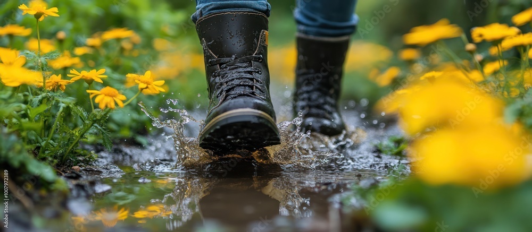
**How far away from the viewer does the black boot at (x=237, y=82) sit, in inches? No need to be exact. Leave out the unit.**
44

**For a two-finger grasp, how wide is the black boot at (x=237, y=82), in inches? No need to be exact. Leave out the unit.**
4

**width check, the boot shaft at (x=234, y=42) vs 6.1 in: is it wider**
no

